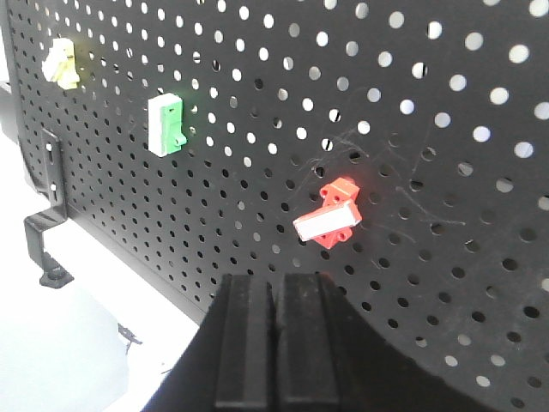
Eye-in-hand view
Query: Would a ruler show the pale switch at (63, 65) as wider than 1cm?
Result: yes
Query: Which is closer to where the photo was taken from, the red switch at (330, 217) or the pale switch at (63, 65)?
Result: the red switch
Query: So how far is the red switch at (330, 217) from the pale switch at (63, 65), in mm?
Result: 246mm
